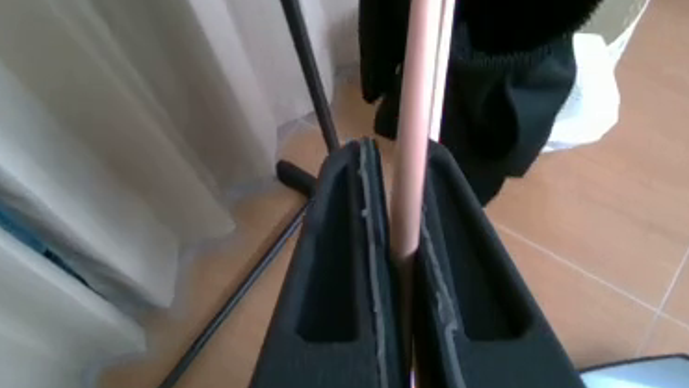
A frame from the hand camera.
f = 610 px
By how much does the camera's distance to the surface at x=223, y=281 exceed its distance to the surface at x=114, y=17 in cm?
45.4 centimeters

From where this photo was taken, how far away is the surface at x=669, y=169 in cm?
119.5 centimeters

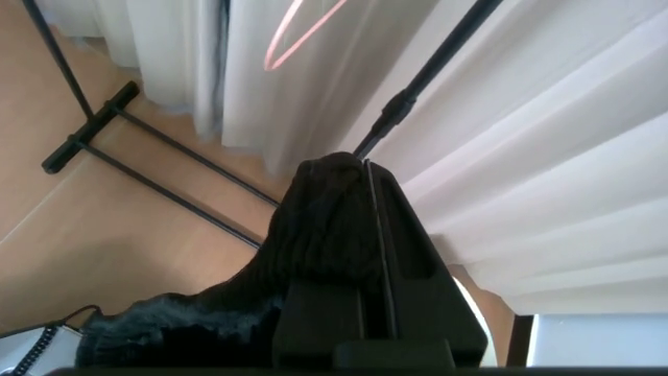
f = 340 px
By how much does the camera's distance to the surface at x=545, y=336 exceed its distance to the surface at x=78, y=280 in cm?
16.8 centimeters

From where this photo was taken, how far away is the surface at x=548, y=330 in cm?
109.6 centimeters

